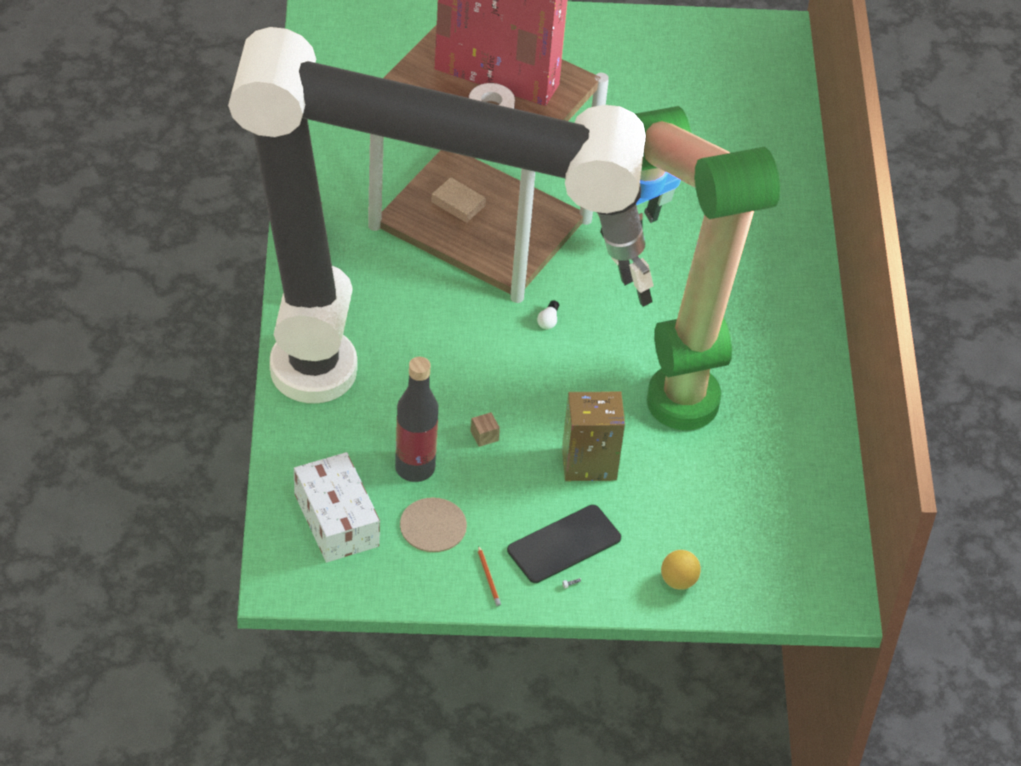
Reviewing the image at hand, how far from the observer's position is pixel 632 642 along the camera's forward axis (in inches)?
177.62

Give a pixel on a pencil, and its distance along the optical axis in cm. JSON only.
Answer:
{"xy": [488, 577], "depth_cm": 362.7}

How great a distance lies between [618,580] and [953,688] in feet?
3.549

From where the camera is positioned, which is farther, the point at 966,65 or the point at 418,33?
the point at 966,65

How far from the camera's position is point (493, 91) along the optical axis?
12.493 feet

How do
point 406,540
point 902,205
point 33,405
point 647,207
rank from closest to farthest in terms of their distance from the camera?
point 406,540, point 647,207, point 33,405, point 902,205

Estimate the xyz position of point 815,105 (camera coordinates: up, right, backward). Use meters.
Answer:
(0.472, 0.519, -4.314)

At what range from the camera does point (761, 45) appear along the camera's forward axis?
4403mm

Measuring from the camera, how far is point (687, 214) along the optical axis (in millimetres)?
4129

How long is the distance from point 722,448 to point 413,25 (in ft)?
3.402

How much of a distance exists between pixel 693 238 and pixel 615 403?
1.650 feet

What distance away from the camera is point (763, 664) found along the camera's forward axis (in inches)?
177.05

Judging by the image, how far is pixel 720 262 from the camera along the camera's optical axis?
3.536 m

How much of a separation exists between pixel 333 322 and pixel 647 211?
56.3 cm

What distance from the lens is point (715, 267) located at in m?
3.546

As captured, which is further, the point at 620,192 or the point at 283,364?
the point at 283,364

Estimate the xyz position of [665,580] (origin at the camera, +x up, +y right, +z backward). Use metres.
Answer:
(-0.282, 0.222, -3.620)

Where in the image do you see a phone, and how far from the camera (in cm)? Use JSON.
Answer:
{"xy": [564, 543], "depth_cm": 367.2}

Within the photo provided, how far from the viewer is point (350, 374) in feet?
12.548
